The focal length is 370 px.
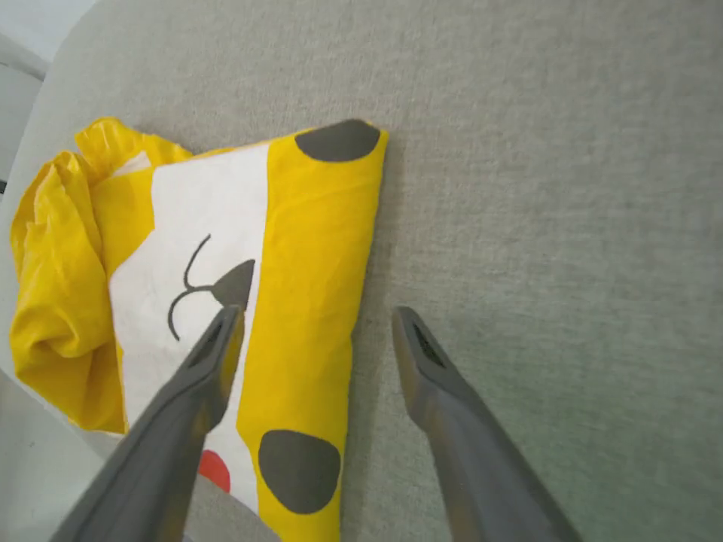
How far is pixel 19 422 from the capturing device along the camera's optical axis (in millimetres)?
988

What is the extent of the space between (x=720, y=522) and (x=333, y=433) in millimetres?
101

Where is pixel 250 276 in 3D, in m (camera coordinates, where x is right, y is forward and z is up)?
(-0.042, 0.137, -0.002)

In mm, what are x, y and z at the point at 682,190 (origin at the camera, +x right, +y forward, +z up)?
(81, 101, 20)

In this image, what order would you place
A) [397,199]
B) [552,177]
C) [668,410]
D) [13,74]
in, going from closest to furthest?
[668,410] < [552,177] < [397,199] < [13,74]

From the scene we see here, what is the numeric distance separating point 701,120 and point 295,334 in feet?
0.420

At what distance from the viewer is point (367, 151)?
139 mm

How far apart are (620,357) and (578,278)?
2.3 centimetres

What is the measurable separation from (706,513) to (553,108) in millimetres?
113

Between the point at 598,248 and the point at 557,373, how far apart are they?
36 millimetres

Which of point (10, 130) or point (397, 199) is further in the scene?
point (10, 130)

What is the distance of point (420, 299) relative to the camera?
0.415 feet

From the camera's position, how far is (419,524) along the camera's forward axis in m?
0.111

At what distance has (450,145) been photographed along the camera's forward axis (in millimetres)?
133

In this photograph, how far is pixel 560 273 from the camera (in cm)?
11.0

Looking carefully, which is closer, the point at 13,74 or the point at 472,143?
the point at 472,143

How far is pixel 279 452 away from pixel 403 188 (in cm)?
10.4

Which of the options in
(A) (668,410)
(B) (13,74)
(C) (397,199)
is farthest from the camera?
(B) (13,74)

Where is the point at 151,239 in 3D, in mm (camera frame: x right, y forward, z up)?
(-101, 170, 15)

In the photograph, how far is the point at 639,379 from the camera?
0.096 metres

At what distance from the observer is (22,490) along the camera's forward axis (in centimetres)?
88.4

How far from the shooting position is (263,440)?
129 mm
